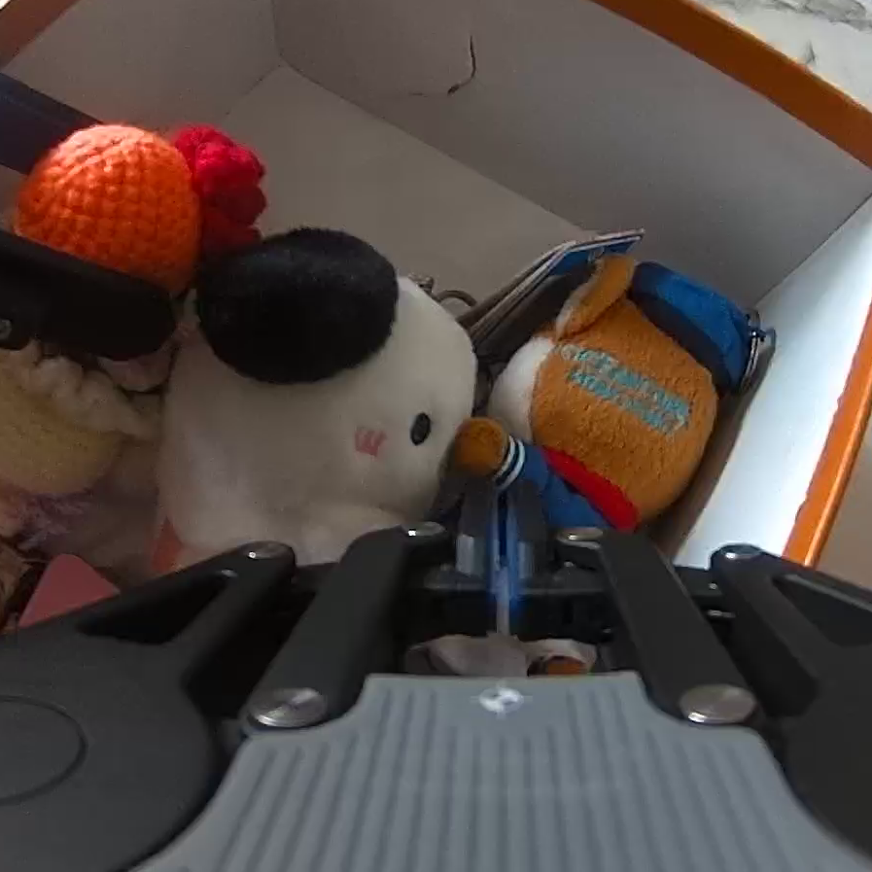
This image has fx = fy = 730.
Input: From the camera's view, which side of the black ear faces away from the crocheted doll, right or left, so a sideways reach there won't hit the crocheted doll?
Output: Right
Input: Suppose the picture is mirrored left-to-right. Is the crocheted doll then to the right or left of the black ear?
Output: Right
